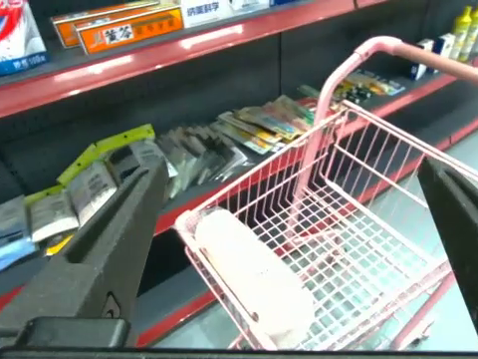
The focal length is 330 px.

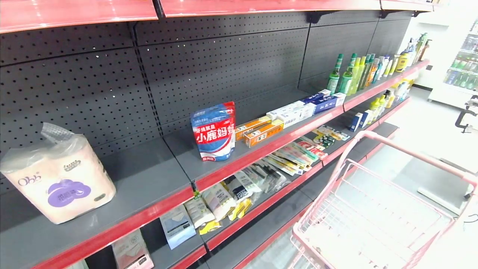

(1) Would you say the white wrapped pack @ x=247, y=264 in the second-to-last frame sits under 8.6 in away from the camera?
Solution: No.
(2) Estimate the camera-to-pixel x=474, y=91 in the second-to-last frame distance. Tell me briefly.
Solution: It's about 69.5 in away.
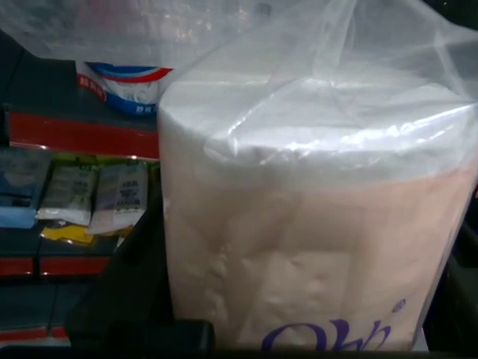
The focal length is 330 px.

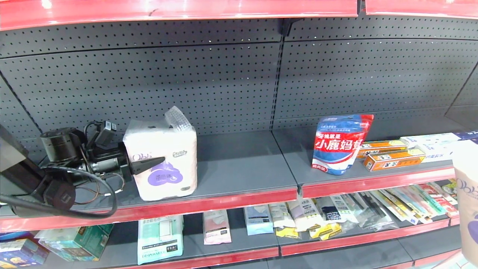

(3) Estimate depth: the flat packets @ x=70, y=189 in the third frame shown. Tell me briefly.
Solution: 30.0 in.
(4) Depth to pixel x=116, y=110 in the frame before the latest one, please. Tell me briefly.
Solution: Looks like 17.2 in.
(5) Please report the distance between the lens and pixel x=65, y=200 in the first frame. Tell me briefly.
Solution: Close to 35.6 in.
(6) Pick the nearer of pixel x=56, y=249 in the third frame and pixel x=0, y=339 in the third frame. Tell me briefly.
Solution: Pixel x=56, y=249 in the third frame is closest.
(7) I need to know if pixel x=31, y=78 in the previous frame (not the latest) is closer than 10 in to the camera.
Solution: No.
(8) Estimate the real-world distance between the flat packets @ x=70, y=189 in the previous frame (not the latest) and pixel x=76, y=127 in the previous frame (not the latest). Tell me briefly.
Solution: roughly 15.7 in
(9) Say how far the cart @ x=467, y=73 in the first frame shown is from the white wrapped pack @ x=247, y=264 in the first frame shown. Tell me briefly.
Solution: Approximately 20.9 in.
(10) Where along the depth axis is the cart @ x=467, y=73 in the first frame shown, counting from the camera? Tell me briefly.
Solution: Roughly 22.7 in from the viewpoint.
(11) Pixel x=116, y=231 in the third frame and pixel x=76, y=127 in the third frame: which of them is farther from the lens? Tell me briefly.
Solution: Pixel x=116, y=231 in the third frame is farther.
